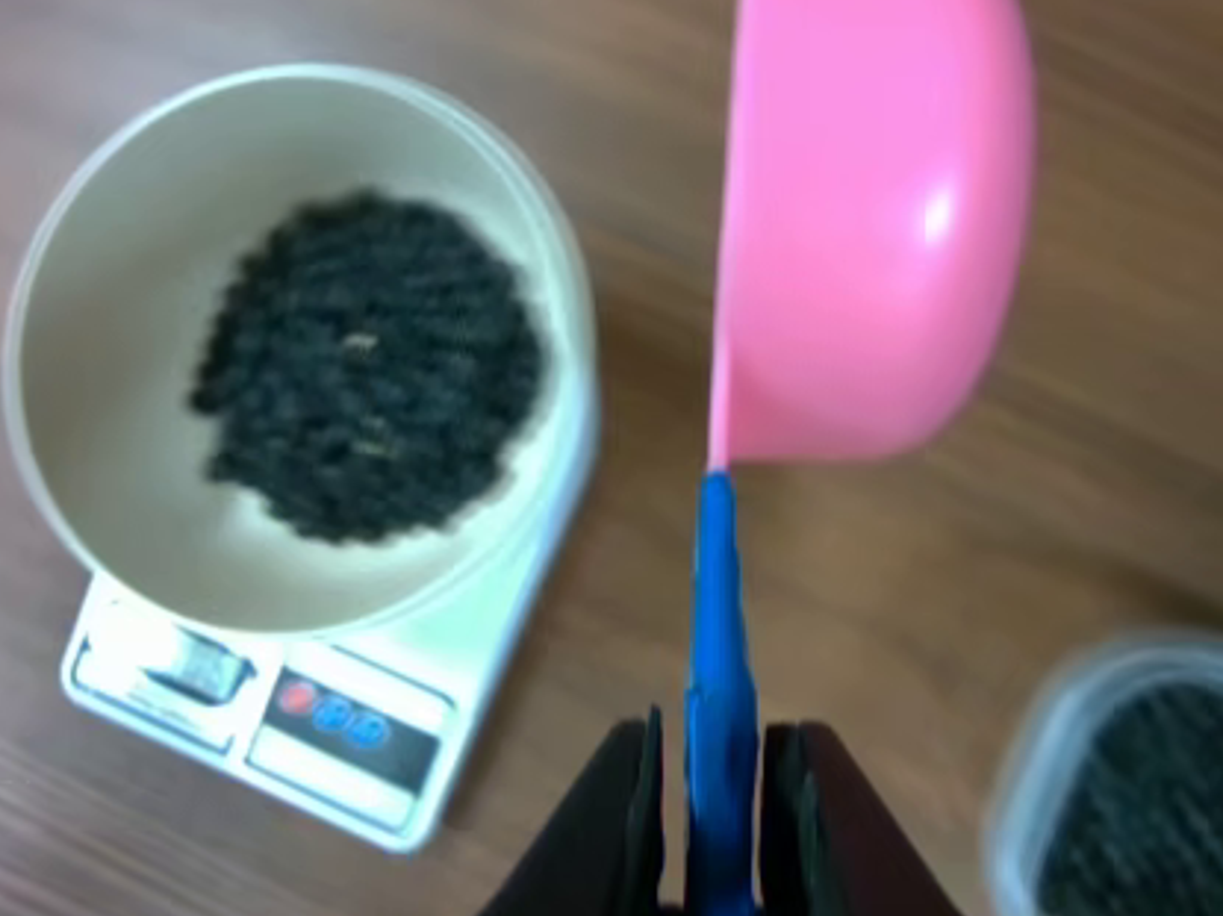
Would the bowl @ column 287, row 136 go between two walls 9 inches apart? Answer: Yes
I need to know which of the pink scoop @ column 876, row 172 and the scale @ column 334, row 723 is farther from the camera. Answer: The scale
